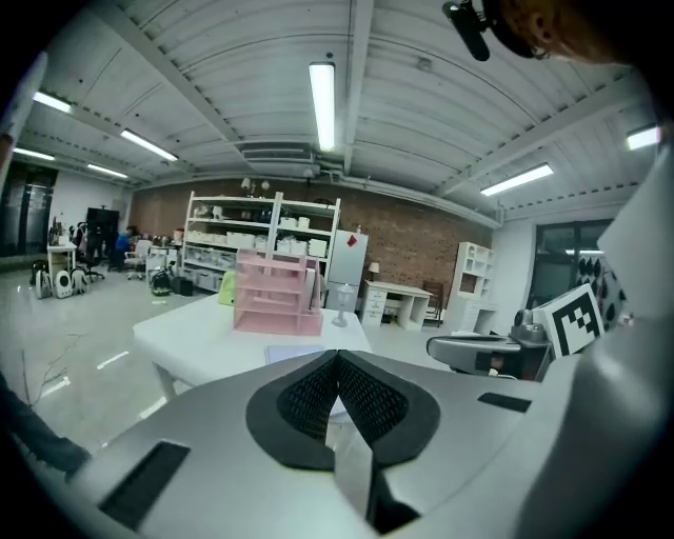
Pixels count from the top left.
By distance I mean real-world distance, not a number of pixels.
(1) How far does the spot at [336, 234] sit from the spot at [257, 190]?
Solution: 2.10m
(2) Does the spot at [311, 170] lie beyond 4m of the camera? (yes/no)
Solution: no
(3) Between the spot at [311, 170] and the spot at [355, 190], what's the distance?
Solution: 0.98m
